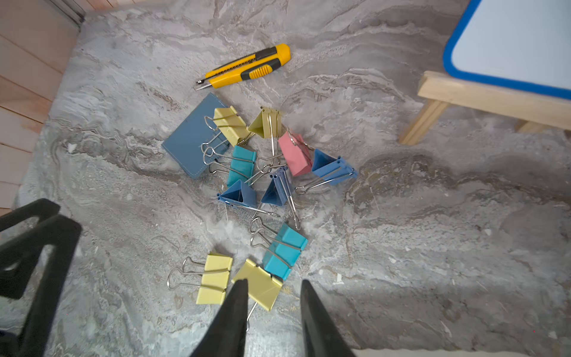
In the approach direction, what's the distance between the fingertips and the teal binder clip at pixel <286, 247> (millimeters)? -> 108
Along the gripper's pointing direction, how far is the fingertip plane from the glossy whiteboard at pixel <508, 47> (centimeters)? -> 10.8
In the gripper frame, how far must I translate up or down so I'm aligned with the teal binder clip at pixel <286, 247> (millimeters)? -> down by 83
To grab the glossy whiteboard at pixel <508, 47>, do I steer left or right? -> right
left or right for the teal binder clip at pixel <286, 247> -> right
